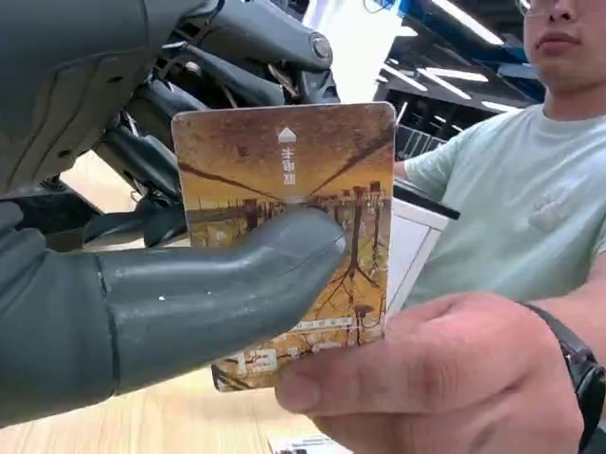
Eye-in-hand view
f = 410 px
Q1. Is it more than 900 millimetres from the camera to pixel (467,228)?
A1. no

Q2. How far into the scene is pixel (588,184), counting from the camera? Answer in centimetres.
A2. That's 52.2 centimetres.

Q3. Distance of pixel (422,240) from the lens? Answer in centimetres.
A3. Roughly 45.5 centimetres.

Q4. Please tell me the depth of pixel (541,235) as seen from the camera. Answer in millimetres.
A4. Estimated at 556 millimetres.

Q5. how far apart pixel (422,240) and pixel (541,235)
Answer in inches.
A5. About 8.5 inches apart.

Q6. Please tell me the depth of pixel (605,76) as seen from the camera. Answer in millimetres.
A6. 529 millimetres from the camera.

